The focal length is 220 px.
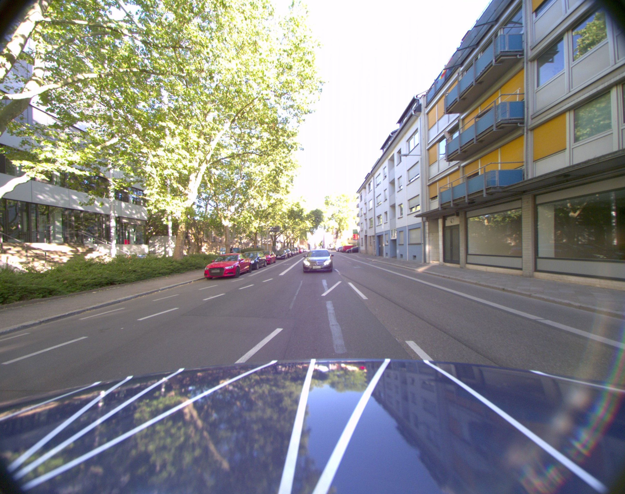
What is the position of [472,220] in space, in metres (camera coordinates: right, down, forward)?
(9.21, -1.66, 12.77)

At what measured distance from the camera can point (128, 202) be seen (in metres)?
25.5

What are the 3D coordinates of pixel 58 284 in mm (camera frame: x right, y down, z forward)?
(-9327, 1299, 8018)

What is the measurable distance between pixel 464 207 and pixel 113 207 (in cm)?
2672

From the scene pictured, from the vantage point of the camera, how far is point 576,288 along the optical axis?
7.40 metres

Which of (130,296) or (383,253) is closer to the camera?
(130,296)

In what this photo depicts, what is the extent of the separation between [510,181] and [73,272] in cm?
1823

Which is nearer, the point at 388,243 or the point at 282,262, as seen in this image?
the point at 282,262

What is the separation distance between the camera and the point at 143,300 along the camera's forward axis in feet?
27.4

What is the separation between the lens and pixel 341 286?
9.19m

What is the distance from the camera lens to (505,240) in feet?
41.9

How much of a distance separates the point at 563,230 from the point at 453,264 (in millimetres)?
5977

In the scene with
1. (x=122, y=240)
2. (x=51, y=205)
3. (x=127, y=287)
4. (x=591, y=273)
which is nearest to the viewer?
(x=591, y=273)

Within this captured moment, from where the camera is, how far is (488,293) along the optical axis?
7.82 metres

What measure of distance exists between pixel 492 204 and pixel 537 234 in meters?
2.48

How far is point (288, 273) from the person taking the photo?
14464 mm

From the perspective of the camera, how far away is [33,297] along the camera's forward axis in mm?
6785

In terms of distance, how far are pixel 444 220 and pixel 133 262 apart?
1931 centimetres

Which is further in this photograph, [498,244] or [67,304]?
[498,244]

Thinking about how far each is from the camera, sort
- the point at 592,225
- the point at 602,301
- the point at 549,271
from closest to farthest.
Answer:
1. the point at 602,301
2. the point at 549,271
3. the point at 592,225

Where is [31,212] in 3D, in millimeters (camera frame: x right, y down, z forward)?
(-21576, -2831, 16756)

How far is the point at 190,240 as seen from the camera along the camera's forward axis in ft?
136

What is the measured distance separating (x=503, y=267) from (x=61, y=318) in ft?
53.5
